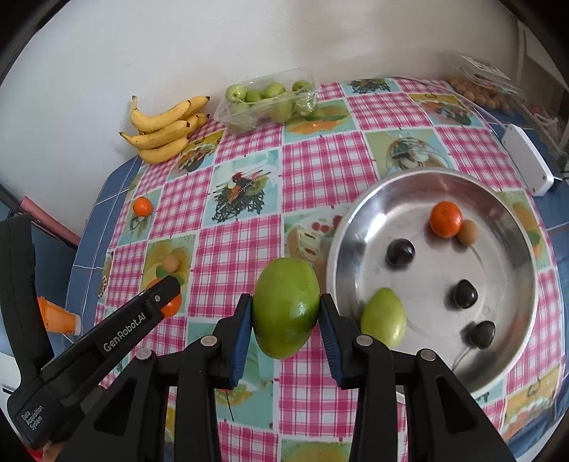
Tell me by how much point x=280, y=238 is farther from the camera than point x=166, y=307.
Around 3.3 in
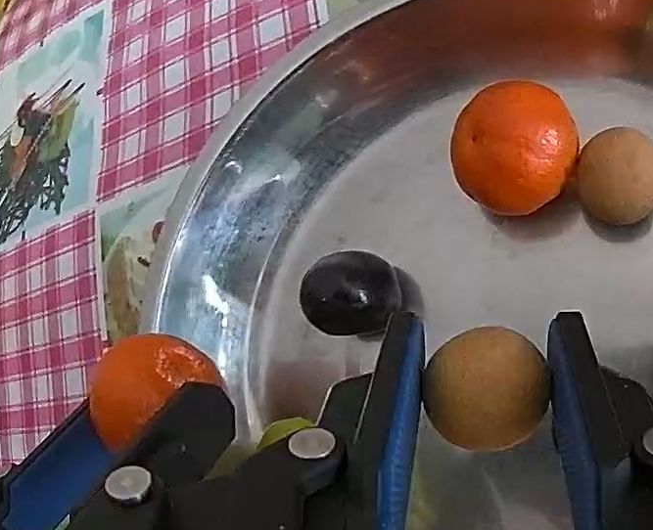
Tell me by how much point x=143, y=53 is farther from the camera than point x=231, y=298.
Around 2.8 in
